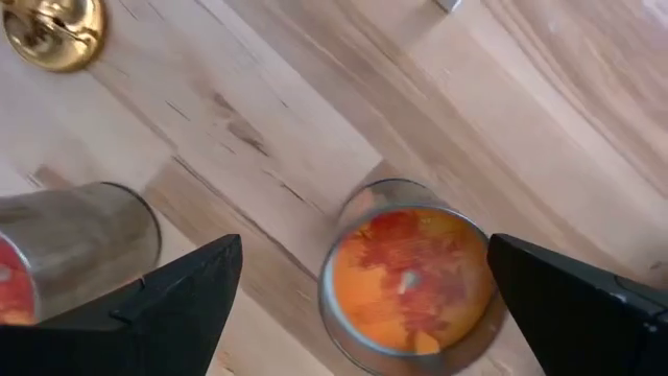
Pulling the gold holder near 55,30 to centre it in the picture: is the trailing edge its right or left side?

Left

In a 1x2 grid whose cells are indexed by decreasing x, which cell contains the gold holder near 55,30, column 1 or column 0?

Column 1

